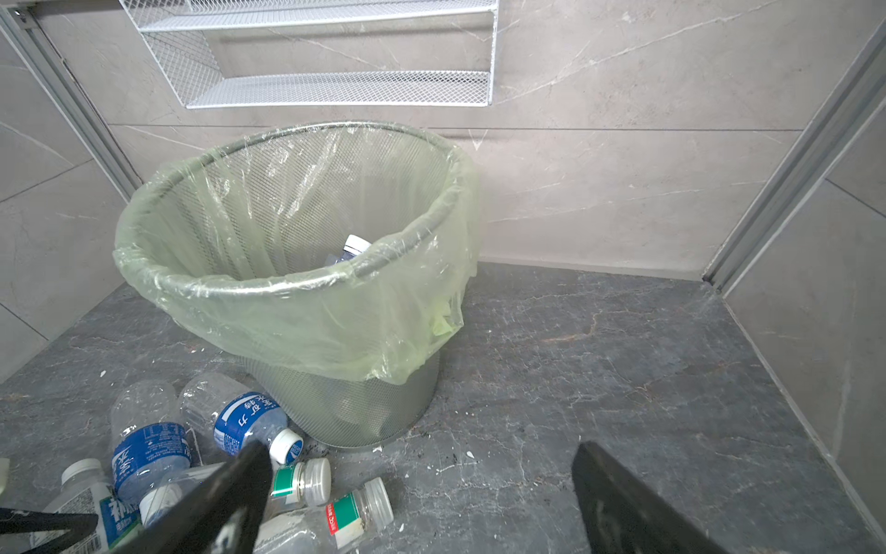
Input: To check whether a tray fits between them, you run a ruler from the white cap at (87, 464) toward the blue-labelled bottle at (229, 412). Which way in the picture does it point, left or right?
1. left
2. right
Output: 2
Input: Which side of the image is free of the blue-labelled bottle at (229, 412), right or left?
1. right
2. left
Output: 1
